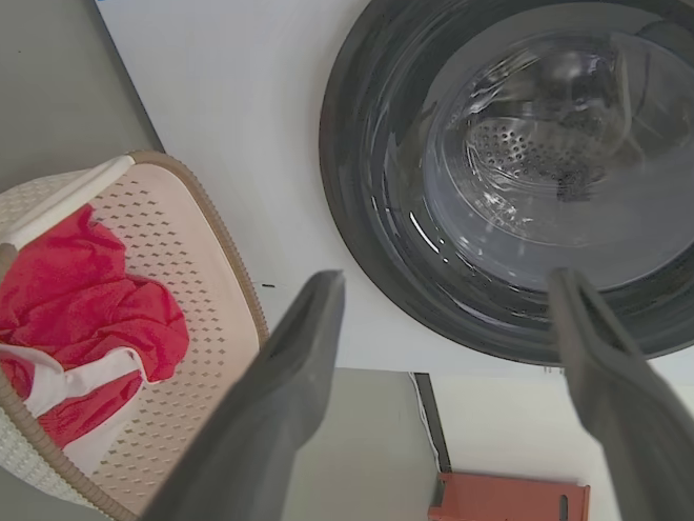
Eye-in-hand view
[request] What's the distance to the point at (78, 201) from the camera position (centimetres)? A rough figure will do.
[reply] I'd say 40cm.
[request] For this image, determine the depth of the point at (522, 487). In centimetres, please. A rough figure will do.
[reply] About 174cm from the camera.
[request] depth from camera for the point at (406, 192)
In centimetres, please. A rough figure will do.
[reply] Approximately 54cm.
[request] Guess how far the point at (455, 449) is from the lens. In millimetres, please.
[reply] It's 1694mm away.
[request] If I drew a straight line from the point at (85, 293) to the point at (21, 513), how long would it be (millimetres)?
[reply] Close to 197mm.
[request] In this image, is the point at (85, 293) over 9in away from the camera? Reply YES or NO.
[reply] YES.
